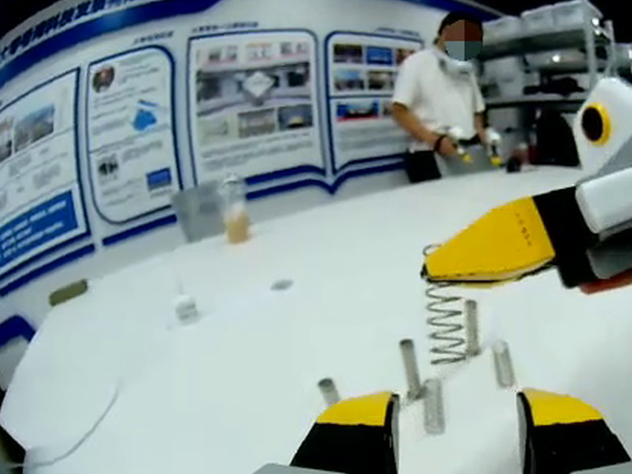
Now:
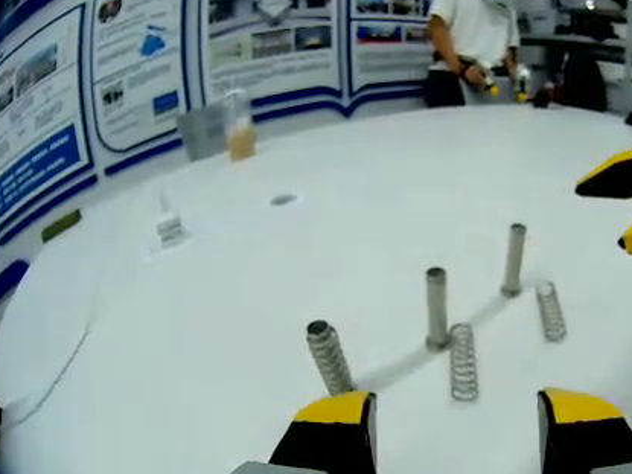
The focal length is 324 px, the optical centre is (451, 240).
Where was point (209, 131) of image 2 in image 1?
[201, 208]
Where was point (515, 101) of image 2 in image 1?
[489, 167]
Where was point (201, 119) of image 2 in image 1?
[194, 197]
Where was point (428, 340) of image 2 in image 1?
[408, 392]
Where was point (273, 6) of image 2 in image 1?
[256, 86]
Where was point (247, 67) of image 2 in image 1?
[235, 147]
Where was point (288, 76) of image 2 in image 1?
[274, 156]
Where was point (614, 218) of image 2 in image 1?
hidden
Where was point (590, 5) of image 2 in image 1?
[556, 59]
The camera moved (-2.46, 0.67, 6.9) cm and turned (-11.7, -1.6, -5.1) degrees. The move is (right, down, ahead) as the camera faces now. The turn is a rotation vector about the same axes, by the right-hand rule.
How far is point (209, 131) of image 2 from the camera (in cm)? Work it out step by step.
Same point in image 1: (201, 208)
Lens distortion: too large to triangulate
Depth by eye ≈ 122.8 cm
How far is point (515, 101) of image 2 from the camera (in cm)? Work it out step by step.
Same point in image 1: (489, 167)
Lens distortion: too large to triangulate
Depth by eye ≈ 151.9 cm
